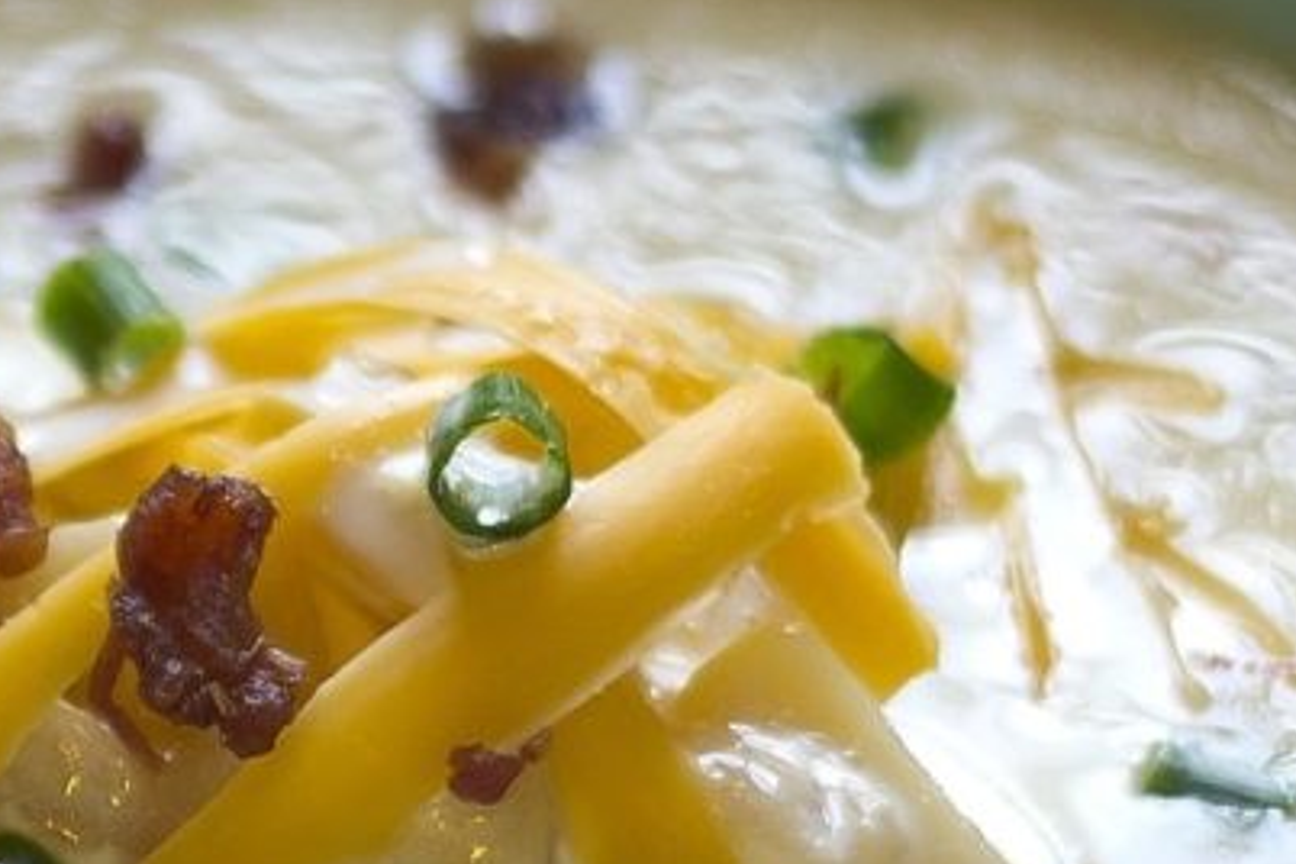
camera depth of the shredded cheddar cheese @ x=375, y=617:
28.7 cm
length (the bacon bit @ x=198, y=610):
1.2 cm
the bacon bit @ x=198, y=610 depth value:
28.4 cm
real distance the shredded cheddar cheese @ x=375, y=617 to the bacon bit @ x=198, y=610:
0.8 cm
